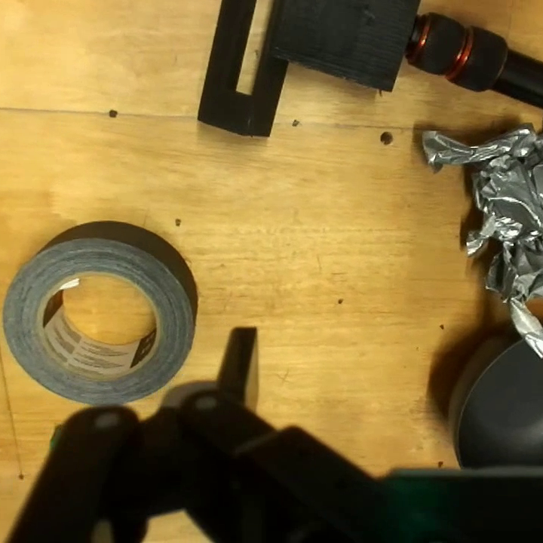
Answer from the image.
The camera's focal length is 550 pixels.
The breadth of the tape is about 5 inches.
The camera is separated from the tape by 16 inches.
